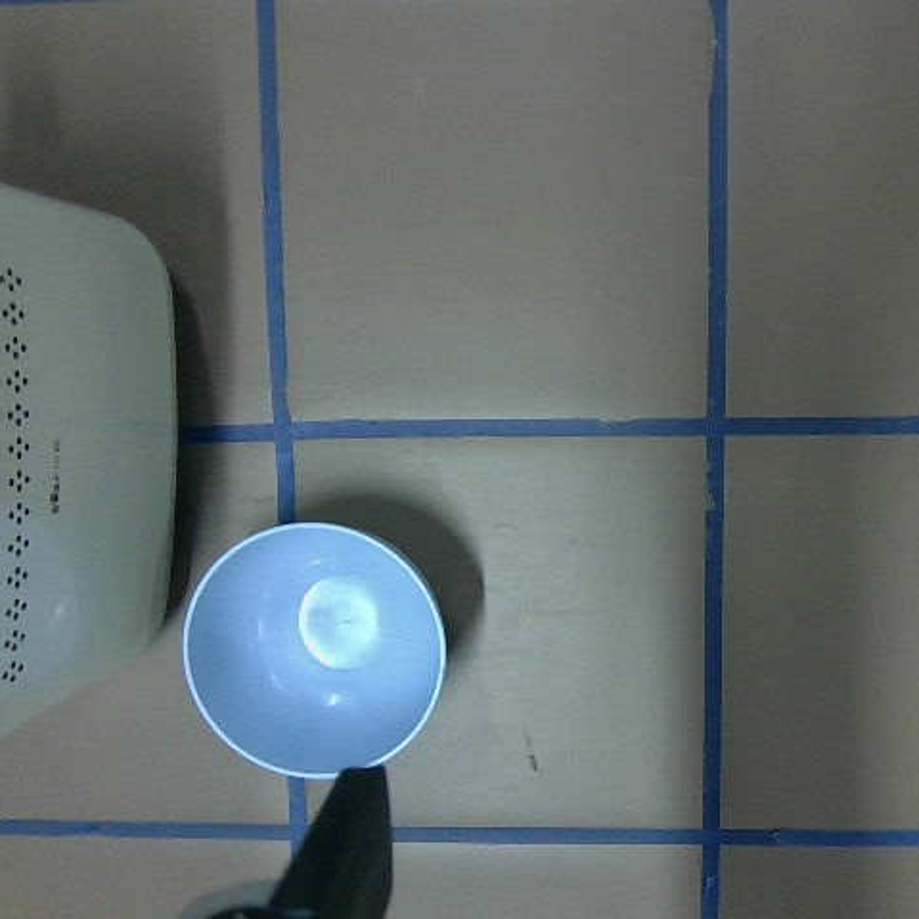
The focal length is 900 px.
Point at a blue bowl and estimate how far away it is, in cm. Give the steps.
Position in the image: (314, 630)
Endpoints: (184, 650), (445, 650)
Span in the image = 445 - 184 = 261 px
True span ≈ 13.7 cm
Distance from the camera = focal length × true span / span in the image = 900 × 13.7 / 261 = 47.2 cm
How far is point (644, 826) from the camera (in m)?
0.53
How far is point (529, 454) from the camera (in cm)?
49.8
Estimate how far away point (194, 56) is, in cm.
46.6
